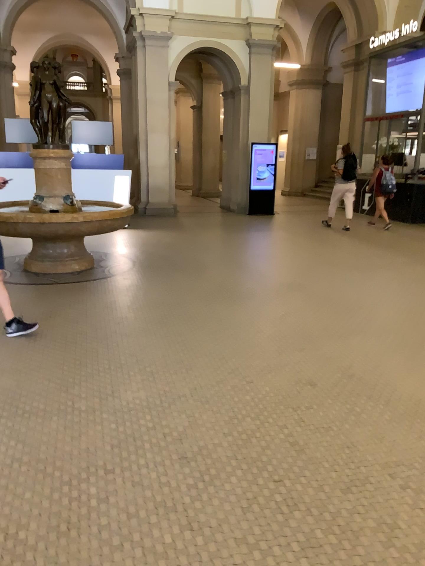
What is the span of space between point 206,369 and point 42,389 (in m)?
1.08

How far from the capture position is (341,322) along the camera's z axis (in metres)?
4.26

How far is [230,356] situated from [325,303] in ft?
5.45

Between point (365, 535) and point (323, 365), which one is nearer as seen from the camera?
point (365, 535)

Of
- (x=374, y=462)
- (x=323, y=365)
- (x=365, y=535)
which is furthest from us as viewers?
(x=323, y=365)

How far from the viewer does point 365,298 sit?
4.99 meters

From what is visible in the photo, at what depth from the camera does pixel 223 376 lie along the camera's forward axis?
3.22m

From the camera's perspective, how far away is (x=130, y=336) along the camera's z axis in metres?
3.90

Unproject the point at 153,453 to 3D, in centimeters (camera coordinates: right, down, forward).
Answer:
(-30, 86, 237)

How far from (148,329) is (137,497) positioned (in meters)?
2.07

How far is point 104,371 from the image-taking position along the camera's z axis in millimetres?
3256

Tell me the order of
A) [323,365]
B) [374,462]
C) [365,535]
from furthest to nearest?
[323,365] → [374,462] → [365,535]

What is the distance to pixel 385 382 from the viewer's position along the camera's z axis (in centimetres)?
314

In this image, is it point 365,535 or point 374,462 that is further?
point 374,462

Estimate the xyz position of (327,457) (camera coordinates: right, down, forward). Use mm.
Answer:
(566, 875, 2352)

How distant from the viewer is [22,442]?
2441 mm

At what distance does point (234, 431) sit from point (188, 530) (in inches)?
29.1

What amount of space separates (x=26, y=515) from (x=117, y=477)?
1.32 ft

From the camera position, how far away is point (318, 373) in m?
3.26

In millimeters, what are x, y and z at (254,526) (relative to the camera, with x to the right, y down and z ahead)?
(166, 989, 1914)

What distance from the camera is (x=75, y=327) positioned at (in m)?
4.07

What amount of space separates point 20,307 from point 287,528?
11.5 ft
